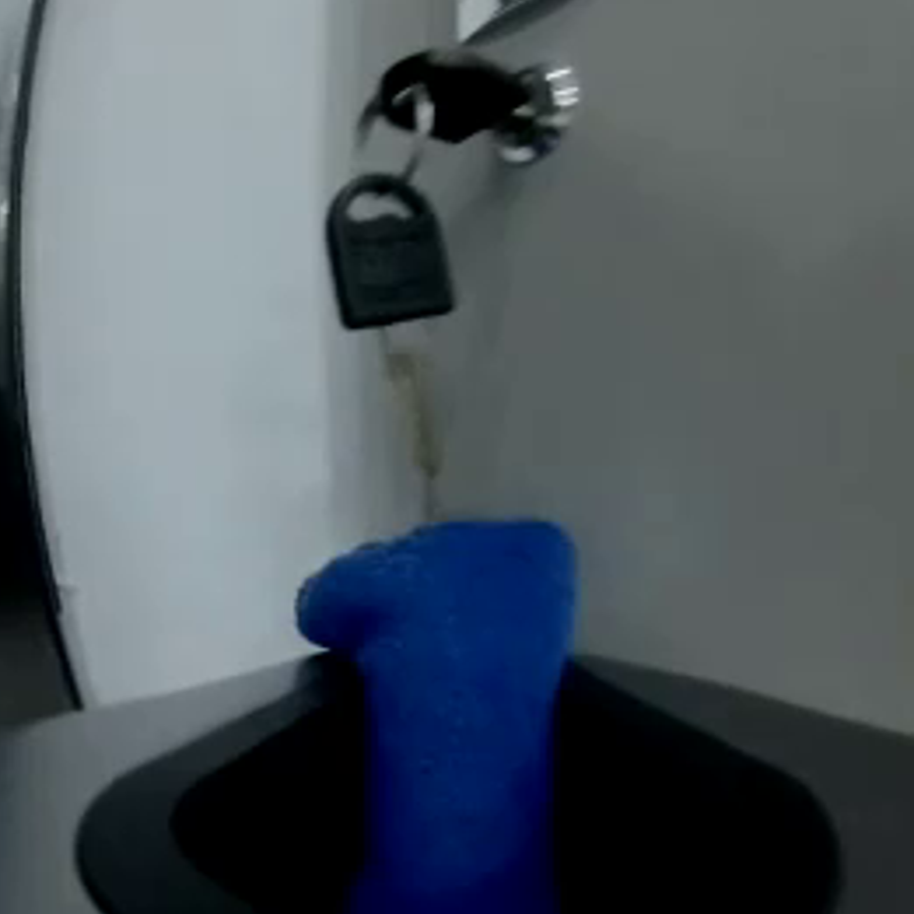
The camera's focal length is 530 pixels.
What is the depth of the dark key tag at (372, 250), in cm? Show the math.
Real size ≈ 1.9 cm
Edges: (330, 259), (444, 237)
Apparent size = √((444 - 330)² + (259 - 237)²) = 116 px
Distance from the camera = focal length × real size / apparent size = 530 × 1.9 / 116 = 8.7 cm
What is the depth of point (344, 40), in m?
0.15
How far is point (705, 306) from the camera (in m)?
0.08
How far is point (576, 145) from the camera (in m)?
0.10
